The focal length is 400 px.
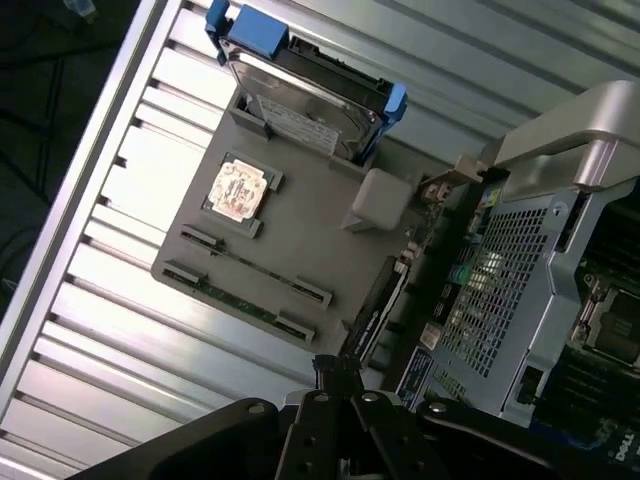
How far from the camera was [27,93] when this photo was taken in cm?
113.5

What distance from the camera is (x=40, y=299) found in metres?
0.364

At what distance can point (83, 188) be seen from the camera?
1.198 feet

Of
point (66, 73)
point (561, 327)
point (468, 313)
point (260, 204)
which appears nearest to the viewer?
point (561, 327)

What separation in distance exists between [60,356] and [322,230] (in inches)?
10.72

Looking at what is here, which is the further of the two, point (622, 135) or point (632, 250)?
point (632, 250)

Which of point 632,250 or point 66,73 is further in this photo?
point 66,73

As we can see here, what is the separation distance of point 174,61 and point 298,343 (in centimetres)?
28.5

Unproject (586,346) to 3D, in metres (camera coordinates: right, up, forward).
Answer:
(0.240, -0.091, 0.349)

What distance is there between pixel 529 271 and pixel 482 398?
78 millimetres

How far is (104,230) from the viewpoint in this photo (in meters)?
0.364

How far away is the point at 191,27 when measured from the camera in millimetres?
363

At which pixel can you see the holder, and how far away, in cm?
(300, 220), 35.7 cm

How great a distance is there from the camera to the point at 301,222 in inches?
14.07

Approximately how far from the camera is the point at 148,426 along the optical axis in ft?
1.202

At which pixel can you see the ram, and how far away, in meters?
(256, 263), 0.358 meters

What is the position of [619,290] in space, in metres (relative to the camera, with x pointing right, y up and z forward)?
(0.271, -0.041, 0.350)

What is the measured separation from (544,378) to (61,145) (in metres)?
1.318

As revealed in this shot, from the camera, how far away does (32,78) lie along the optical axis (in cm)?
113.6
